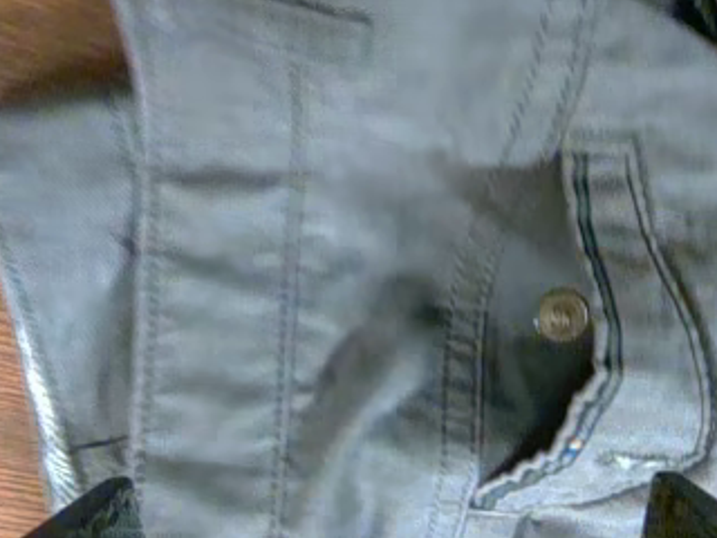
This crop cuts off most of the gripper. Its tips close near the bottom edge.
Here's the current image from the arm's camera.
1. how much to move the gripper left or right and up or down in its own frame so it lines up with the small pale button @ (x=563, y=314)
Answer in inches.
right by 1.9, down by 1.5
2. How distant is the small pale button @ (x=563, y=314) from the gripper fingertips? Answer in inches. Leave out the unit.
5.1
